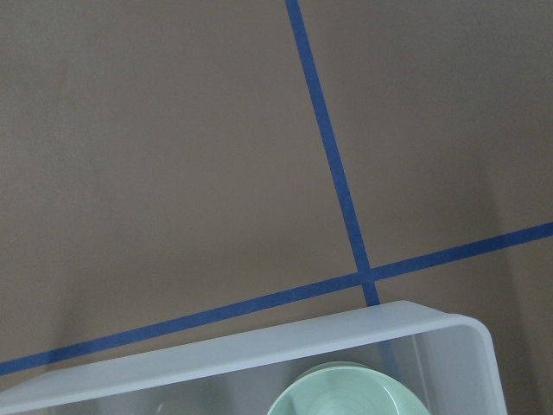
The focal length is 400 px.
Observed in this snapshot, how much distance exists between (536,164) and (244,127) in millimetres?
227

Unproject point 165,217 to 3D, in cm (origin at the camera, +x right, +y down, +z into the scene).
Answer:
(-8.8, 0.6, 31.9)

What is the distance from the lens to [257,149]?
318 millimetres

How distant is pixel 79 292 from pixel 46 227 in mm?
59

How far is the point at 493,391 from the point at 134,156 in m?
0.290

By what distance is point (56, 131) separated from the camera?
1.070ft

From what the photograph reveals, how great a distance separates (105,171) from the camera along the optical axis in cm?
32.3

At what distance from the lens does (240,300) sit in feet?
1.029

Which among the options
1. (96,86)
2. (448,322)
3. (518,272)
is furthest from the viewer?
(96,86)

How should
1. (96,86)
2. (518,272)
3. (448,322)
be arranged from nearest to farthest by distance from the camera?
(448,322) → (518,272) → (96,86)

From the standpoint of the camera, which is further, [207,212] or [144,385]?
[207,212]

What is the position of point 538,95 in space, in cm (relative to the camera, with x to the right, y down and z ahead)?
(20.3, -8.9, 31.0)

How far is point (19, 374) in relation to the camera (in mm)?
318

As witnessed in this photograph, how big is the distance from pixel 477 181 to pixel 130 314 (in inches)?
11.40

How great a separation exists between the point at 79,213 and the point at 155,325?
0.358 feet

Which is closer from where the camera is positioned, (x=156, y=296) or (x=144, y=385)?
(x=144, y=385)

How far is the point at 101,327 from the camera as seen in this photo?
1.042 ft

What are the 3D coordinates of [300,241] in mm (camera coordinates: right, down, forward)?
(18, 25, 314)

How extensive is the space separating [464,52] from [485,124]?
5.9 cm

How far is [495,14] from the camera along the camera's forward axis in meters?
0.315

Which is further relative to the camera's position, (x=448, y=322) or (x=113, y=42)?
(x=113, y=42)

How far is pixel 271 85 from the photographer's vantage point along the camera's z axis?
32.0 centimetres

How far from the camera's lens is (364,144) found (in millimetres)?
315
